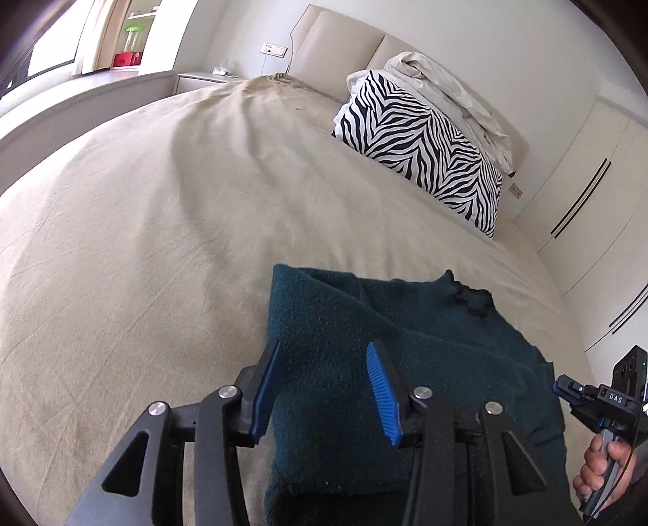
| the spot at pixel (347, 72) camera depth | 108.4 centimeters. |
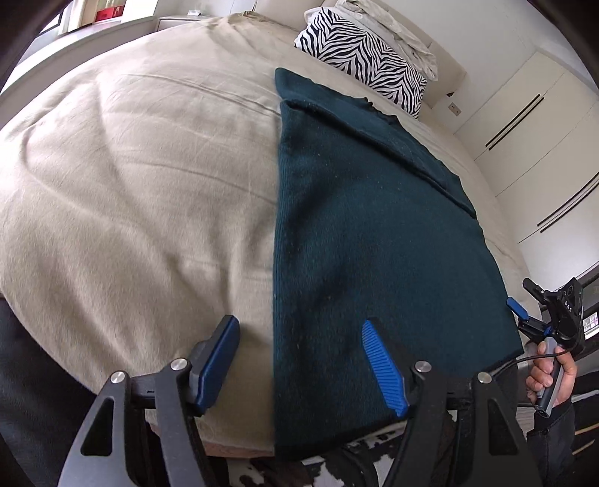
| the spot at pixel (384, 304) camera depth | 16.3 centimeters. |
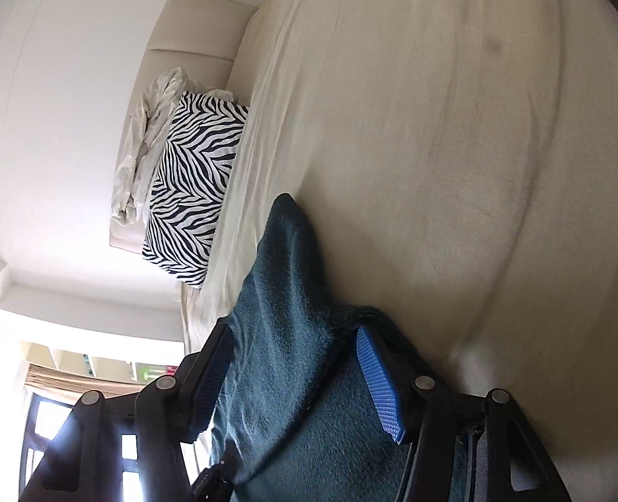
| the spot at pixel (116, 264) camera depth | 176.5 centimeters. |
